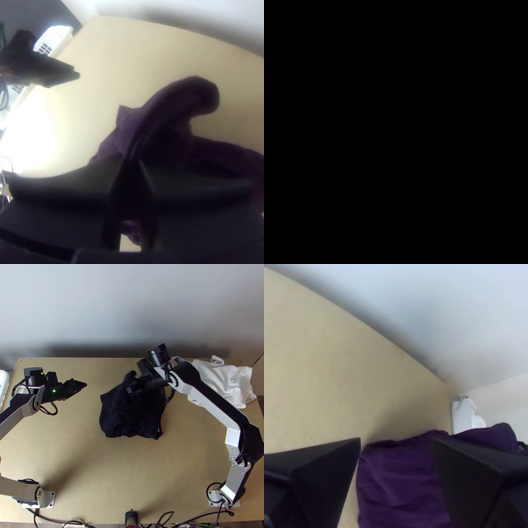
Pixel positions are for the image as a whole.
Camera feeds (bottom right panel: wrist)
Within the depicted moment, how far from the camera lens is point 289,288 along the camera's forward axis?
0.21m

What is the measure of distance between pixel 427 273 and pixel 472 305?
0.20 meters

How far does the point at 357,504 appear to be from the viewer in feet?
0.69

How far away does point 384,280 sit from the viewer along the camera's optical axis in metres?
0.42

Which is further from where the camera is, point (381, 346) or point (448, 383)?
point (448, 383)

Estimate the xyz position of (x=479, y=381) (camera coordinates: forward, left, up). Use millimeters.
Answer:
(1017, -554, 101)

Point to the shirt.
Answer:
[402, 484]

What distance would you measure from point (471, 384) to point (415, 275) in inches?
33.76

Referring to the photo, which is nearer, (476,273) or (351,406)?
(351,406)

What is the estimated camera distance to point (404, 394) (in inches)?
15.26

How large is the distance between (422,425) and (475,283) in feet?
1.53

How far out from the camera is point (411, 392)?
414 mm

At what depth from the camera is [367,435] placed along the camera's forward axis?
268 millimetres

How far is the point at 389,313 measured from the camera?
1.752 feet

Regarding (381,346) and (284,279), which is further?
(381,346)

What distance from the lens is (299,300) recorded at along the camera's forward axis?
22.1 centimetres

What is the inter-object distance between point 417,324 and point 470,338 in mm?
251

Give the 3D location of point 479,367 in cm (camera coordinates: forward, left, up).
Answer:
(86.2, -47.0, 16.0)
